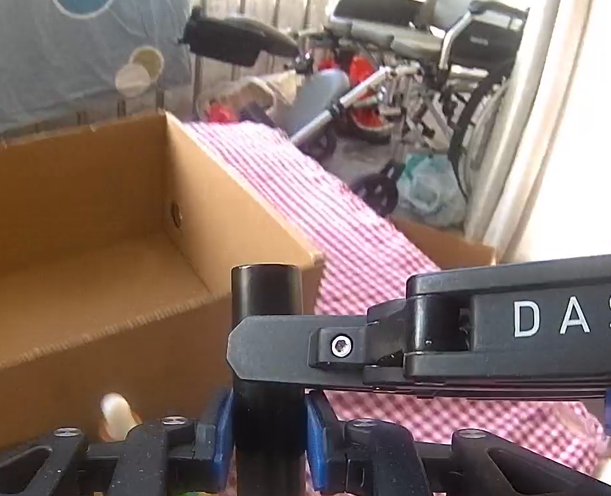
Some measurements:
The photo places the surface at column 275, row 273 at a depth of thirteen centimetres.
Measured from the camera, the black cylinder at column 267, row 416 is twelve centimetres away.
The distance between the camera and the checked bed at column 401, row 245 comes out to forty-four centimetres.
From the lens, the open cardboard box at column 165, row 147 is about thirty-seven centimetres away.
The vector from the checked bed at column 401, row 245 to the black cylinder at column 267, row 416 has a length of thirty-four centimetres.
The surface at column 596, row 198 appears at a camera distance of ninety-seven centimetres.
